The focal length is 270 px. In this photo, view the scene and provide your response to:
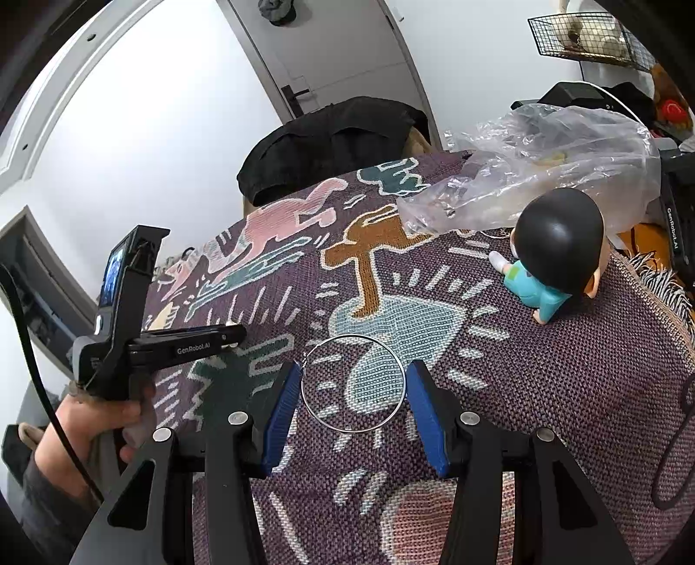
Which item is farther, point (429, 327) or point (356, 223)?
point (356, 223)

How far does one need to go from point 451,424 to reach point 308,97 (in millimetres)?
1724

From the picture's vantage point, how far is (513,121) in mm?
227

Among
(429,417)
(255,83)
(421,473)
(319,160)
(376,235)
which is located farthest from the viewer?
(255,83)

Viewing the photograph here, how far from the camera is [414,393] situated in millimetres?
104

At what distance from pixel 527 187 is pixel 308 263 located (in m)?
0.252

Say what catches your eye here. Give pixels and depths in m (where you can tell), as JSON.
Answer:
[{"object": "grey door", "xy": [339, 56]}, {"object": "crumpled clear bag", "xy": [542, 169]}, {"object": "toy doll", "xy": [552, 257], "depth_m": 0.115}, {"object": "thin silver hoop", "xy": [353, 382]}]

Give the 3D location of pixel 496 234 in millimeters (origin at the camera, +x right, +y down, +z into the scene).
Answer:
(145, -65, 235)

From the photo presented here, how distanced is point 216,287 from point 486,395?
0.401 meters

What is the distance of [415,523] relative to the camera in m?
0.100

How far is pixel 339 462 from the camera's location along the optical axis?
0.143 metres

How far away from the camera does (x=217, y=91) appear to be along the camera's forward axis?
1.109 metres

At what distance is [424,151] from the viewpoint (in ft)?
1.761

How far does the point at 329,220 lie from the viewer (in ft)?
1.300

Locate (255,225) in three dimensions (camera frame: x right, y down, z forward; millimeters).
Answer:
(-180, -137, 465)

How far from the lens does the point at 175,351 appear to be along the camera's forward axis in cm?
16.0

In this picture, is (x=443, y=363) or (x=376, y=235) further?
(x=376, y=235)

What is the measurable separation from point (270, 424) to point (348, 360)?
131mm
